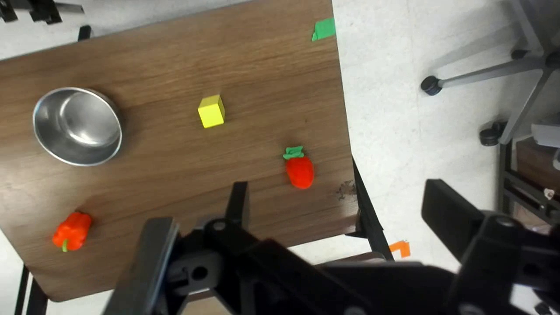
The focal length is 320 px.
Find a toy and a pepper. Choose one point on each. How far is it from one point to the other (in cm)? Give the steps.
Toy: at (211, 107), depth ≈ 46.0 cm
Pepper: at (68, 239), depth ≈ 51.6 cm
Gap across the image ≈ 31.4 cm
Depth gap = 51.6 - 46.0 = 5.6 cm
Straight-line distance = √(gap across the image² + depth gap²) = √(31.4² + 5.6²) = 31.9 cm
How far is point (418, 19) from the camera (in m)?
1.182
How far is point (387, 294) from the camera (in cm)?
8.6
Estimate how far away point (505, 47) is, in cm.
125.5
